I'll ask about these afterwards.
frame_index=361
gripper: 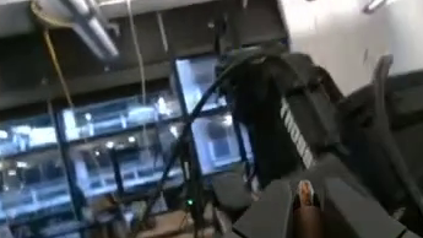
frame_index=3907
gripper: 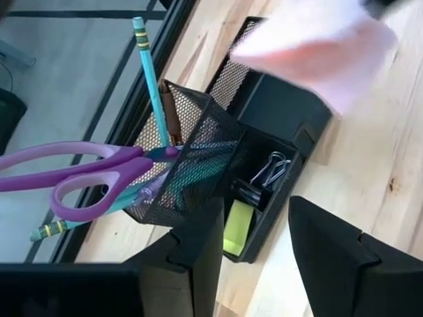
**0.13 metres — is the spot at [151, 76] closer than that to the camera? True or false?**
false

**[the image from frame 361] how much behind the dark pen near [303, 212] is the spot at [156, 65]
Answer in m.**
about 4.50 metres

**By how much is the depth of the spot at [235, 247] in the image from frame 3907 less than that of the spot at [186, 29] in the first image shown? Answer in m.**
4.48 metres

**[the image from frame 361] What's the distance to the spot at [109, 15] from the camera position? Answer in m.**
about 4.60 metres

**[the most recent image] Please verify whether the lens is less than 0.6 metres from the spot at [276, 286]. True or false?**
true

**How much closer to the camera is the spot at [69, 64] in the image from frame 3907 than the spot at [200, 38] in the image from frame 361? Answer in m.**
2.38 metres

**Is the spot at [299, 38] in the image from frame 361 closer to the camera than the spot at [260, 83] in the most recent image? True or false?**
false

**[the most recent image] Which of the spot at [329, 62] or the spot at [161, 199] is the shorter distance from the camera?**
the spot at [329, 62]

